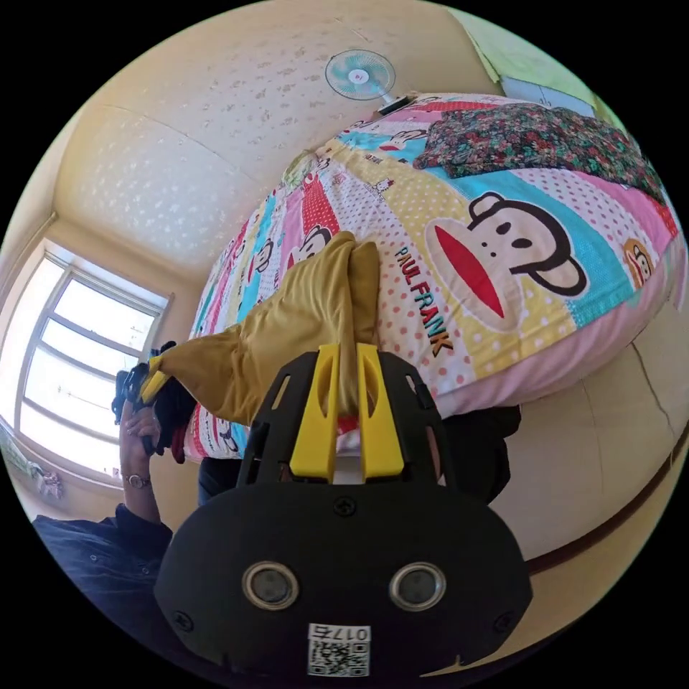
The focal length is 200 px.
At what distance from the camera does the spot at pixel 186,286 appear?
1811 mm
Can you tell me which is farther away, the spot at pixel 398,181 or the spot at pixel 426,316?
The spot at pixel 398,181
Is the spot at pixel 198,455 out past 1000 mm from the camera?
No
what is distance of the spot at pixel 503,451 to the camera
182 mm
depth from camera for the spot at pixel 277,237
734 mm
